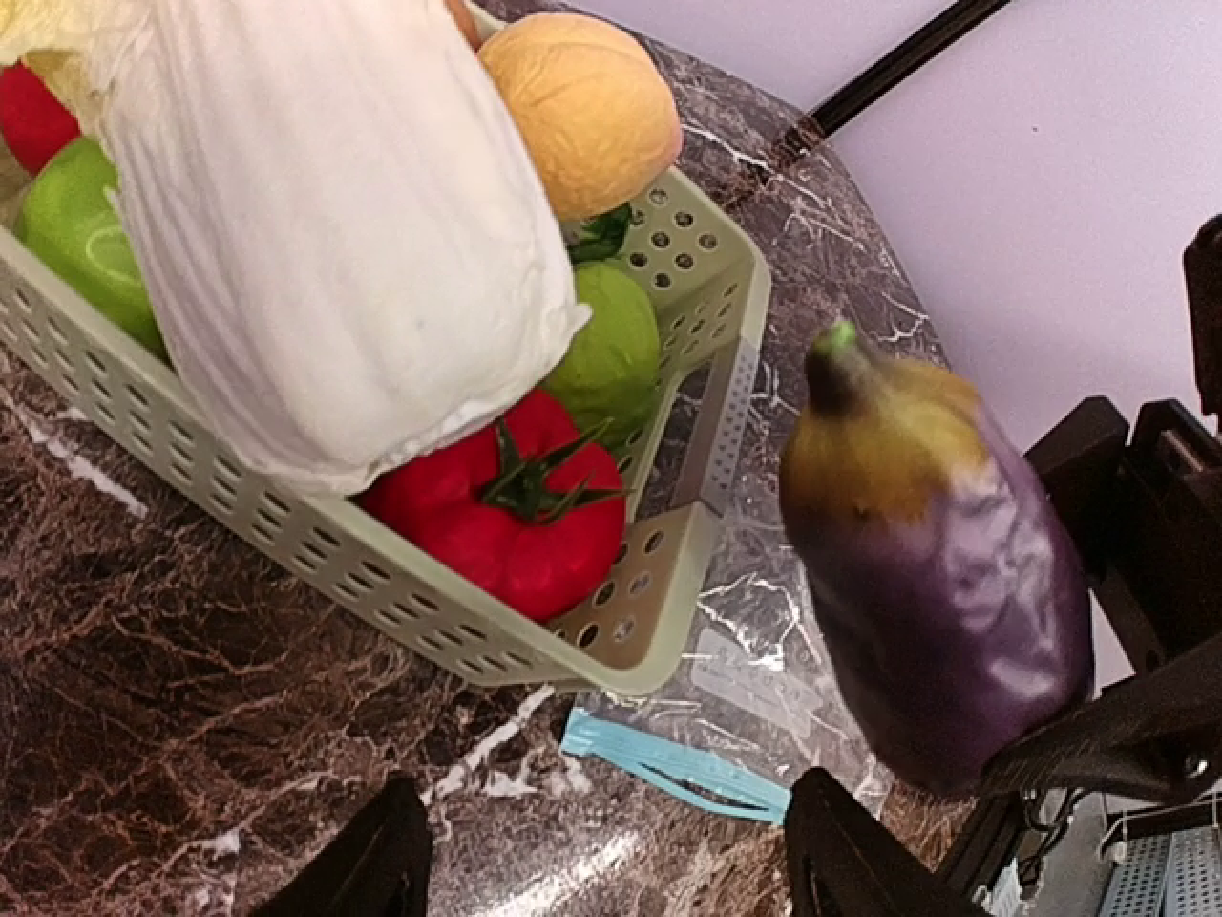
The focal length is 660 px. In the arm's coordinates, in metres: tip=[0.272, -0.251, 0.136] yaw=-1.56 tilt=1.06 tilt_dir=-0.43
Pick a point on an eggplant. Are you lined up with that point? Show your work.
Eggplant: pixel (936, 549)
Going straight down, the gripper lands at: (372, 786)
Error right in the picture: about 0.040 m
Error up in the picture: about 0.038 m
Picture right, in the arm's axes = (cos(yaw), sin(yaw)) = (cos(-1.56), sin(-1.56)) = (0.011, -1.000)
Picture up, in the arm's axes = (-sin(yaw), cos(yaw)) = (1.000, 0.011)
Move = error right * picture right + error up * picture up = 0.040 * (0.011, -1.000) + 0.038 * (1.000, 0.011) = (0.038, -0.040) m
Target = tip + move = (0.272, -0.251) + (0.038, -0.040) = (0.310, -0.291) m
Length of the move = sqrt(0.038^2 + (-0.040)^2) = 0.055 m
Lined up (within 0.02 m)? 0.055 >= 0.02, so no
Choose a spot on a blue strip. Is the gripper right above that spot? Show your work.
Blue strip: pixel (655, 759)
Going straight down, the gripper lands at: (372, 786)
Error right in the picture: about 0.112 m
Error up in the picture: about 0.014 m
Picture right, in the arm's axes = (cos(yaw), sin(yaw)) = (cos(-1.56), sin(-1.56)) = (0.011, -1.000)
Picture up, in the arm's axes = (-sin(yaw), cos(yaw)) = (1.000, 0.011)
Move = error right * picture right + error up * picture up = 0.112 * (0.011, -1.000) + 0.014 * (1.000, 0.011) = (0.015, -0.112) m
Target = tip + move = (0.272, -0.251) + (0.015, -0.112) = (0.287, -0.363) m
Length of the move = sqrt(0.015^2 + (-0.112)^2) = 0.113 m
Lined up (within 0.02 m)? 0.113 >= 0.02, so no
